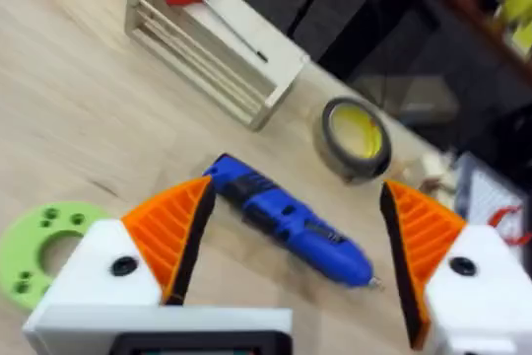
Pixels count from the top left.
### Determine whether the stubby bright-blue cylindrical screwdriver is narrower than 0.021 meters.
no

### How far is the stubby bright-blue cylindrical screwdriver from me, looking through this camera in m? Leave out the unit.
0.355

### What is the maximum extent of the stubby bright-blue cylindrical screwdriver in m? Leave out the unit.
0.206

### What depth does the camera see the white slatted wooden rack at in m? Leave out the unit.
0.402

